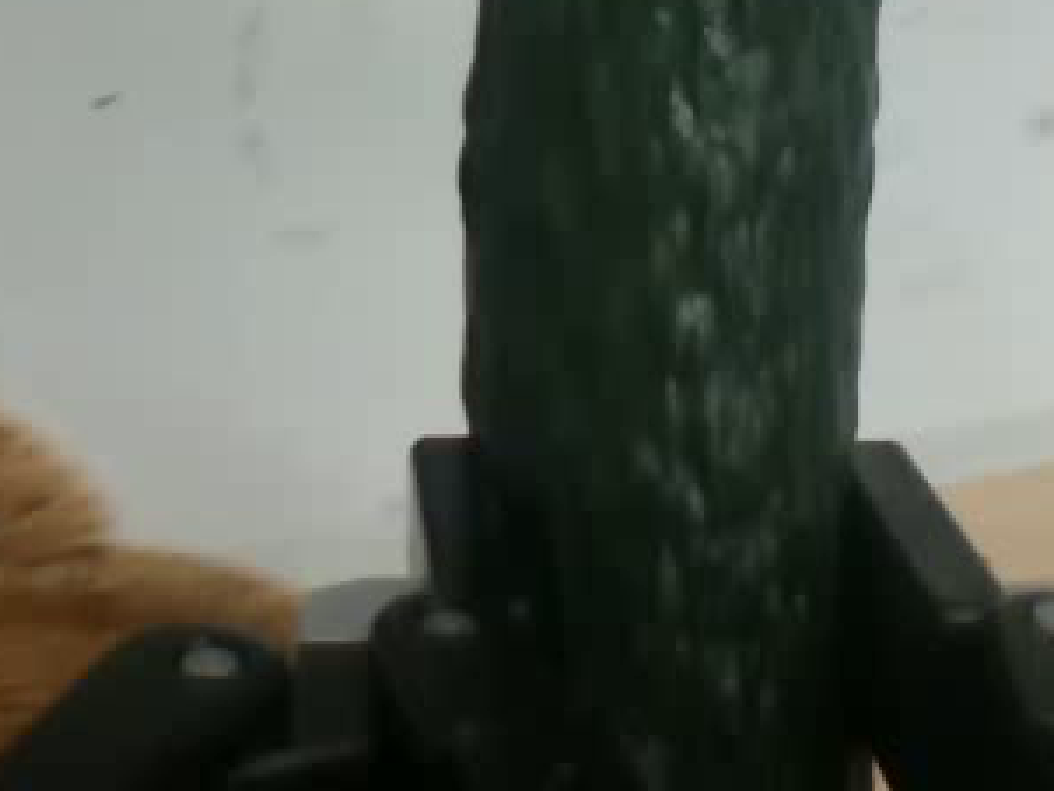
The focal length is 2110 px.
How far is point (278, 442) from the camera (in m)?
0.42
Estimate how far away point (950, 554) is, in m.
0.15
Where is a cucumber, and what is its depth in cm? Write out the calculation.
Position in the image: (674, 85)
Endpoints: (468, 145), (870, 156)
Size in the image = sqrt((870 - 468)**2 + (156 - 145)**2) = 402 px
Actual size ~ 3.1 cm
Depth = focal length * actual size / size in the image = 2110 * 3.1 / 402 = 16.3 cm
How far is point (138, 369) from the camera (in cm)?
43.1
